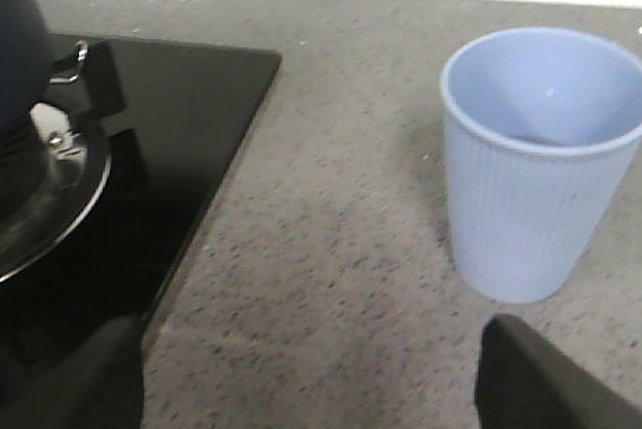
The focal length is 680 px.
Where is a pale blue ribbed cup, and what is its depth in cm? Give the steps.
Pixel: (552, 108)
Edges: (455, 264), (583, 34)
Size in pixels = sqrt((583 - 455)^2 + (264 - 34)^2) = 263 px
Actual size ≈ 11.7 cm
Depth = focal length * actual size / size in pixels = 680 * 11.7 / 263 = 30.3 cm
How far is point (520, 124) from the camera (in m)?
0.303
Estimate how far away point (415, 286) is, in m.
0.334
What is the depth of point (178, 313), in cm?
33.2
